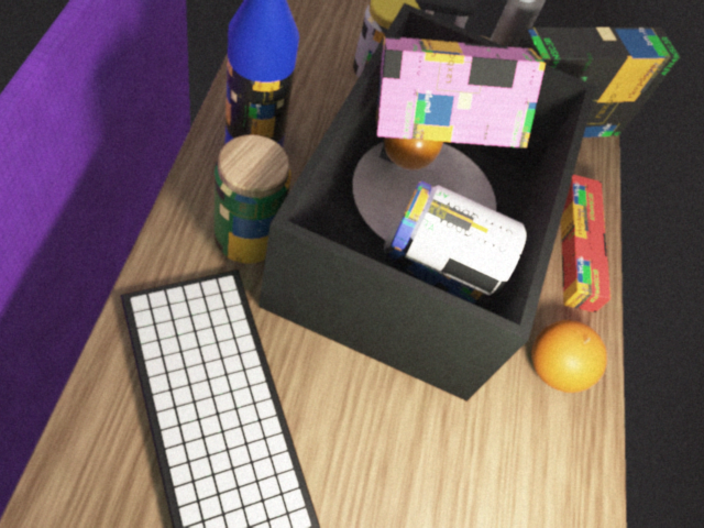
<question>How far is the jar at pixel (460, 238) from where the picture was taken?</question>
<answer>0.644 m</answer>
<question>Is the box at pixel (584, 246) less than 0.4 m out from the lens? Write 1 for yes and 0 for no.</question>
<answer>0</answer>
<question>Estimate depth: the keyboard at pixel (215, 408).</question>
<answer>0.667 m</answer>
